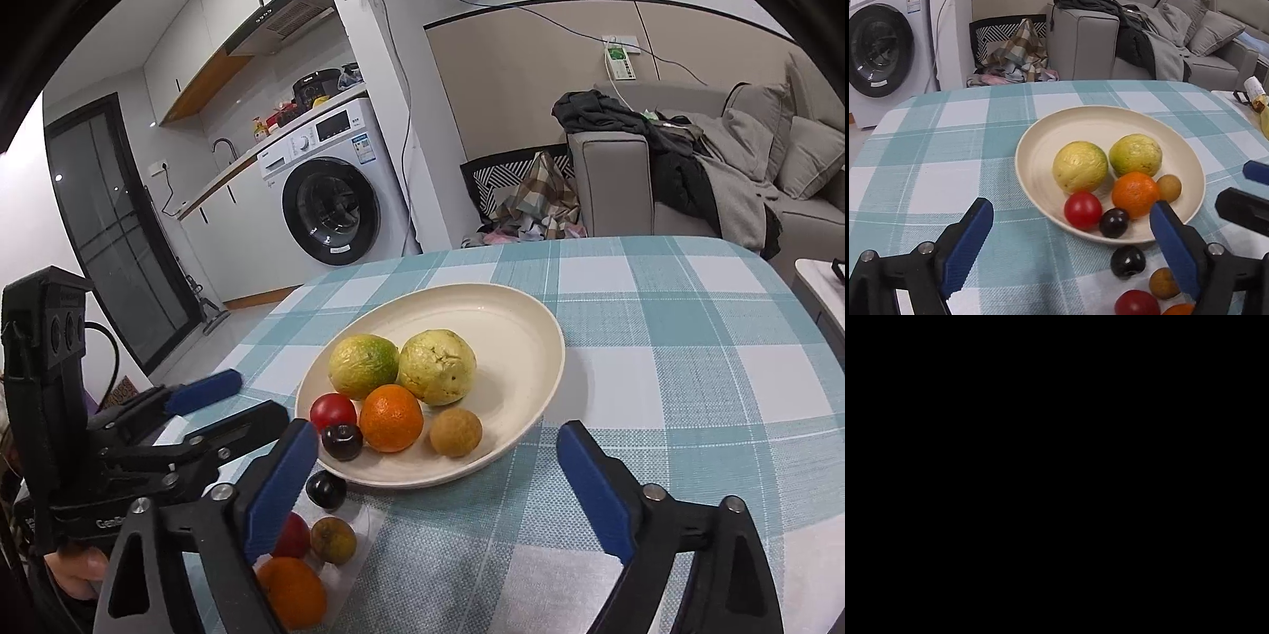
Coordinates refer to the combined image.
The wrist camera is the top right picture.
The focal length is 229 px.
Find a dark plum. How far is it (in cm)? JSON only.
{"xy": [1113, 221], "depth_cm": 16.1}
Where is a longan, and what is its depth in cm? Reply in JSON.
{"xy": [1164, 282], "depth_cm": 12.6}
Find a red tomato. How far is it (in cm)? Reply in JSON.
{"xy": [1082, 209], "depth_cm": 16.7}
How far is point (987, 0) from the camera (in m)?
1.25
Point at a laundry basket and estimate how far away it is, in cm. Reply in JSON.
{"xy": [1010, 47], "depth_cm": 133.9}
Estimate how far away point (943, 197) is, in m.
0.20
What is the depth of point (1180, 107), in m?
0.39
